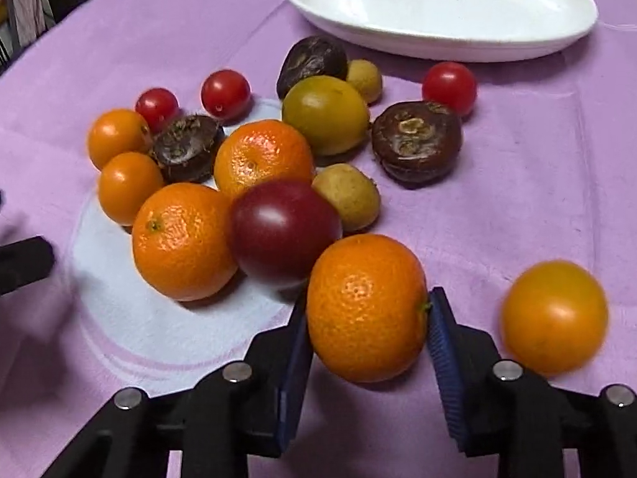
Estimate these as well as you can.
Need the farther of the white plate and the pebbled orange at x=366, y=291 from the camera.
white plate
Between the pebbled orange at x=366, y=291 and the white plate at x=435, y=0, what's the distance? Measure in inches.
11.1
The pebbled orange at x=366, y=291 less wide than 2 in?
Yes
